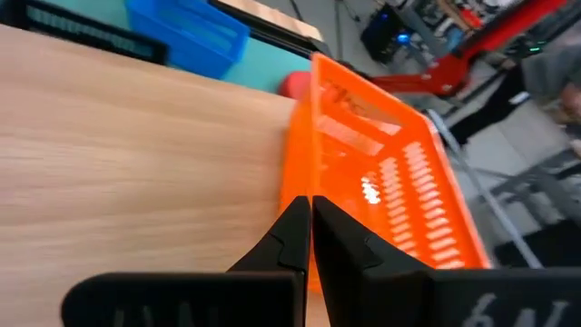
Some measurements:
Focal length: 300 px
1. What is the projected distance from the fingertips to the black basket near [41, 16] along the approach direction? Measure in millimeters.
253 mm
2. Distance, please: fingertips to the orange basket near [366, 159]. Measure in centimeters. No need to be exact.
14 cm
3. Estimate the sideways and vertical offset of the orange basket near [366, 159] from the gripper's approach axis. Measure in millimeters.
51 mm to the right and 25 mm down
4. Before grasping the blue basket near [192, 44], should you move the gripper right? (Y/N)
N
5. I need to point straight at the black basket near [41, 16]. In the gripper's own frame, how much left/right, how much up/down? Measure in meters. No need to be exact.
0.28 m to the left and 0.09 m up
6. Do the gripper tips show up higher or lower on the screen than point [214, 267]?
higher
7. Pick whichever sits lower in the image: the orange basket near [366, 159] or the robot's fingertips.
the robot's fingertips
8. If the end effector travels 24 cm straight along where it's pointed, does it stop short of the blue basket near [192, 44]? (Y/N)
Y
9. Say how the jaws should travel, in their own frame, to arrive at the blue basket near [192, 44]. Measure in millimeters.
139 mm to the left, 65 mm up and 327 mm forward
